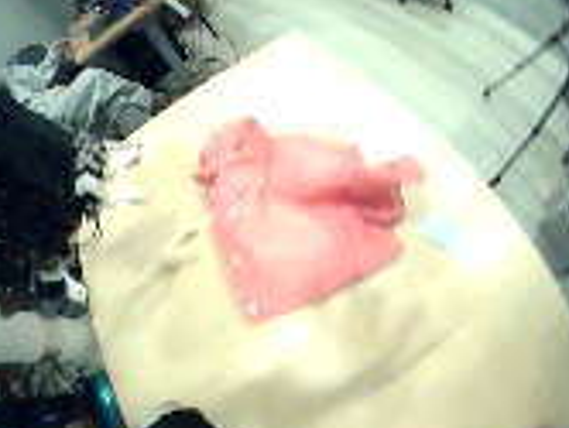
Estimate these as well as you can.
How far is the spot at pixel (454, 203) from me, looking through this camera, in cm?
38.7 cm

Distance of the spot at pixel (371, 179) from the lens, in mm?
314 mm

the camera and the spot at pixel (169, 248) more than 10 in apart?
yes

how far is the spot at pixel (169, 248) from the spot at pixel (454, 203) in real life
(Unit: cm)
50.4 cm

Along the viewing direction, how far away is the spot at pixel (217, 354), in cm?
37.5 cm

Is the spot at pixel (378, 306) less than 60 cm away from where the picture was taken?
yes

